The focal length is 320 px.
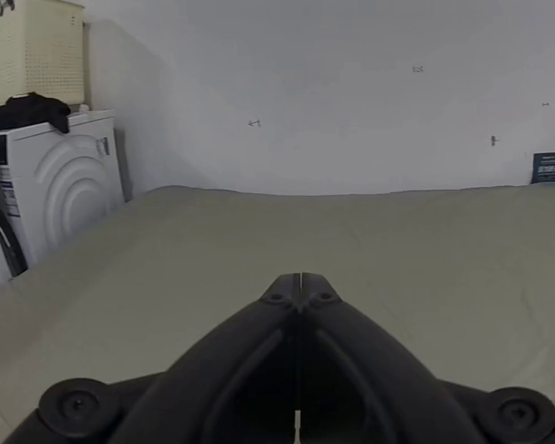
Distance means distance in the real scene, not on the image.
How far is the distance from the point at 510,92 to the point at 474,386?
45.37 inches

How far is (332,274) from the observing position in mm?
681

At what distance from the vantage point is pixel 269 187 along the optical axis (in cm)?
129.1

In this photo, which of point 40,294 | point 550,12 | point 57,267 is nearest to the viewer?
point 40,294

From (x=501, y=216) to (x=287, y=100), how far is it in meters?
0.856

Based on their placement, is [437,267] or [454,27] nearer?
[437,267]

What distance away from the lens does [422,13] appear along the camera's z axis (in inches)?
36.28

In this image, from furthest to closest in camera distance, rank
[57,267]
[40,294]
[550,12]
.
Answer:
[550,12] > [57,267] > [40,294]

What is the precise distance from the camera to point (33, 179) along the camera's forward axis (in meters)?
0.787

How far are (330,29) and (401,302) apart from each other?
965 millimetres

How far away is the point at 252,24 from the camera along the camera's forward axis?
1047 millimetres

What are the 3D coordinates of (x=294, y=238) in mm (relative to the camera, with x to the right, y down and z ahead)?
(44, 43, 851)

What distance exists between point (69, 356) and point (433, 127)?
50.50 inches

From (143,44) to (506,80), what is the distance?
5.023 ft

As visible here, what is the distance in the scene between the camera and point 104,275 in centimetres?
68.3

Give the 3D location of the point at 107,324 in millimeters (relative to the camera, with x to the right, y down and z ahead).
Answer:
(-314, 206, 541)

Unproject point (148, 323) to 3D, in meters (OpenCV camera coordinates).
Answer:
(-0.235, 0.195, 0.553)

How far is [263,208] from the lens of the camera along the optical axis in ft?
3.471

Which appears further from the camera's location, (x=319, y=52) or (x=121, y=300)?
(x=319, y=52)

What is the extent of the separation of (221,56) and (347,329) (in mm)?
1251

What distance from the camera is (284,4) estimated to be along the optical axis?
0.998 m

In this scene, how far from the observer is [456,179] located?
115.0 centimetres
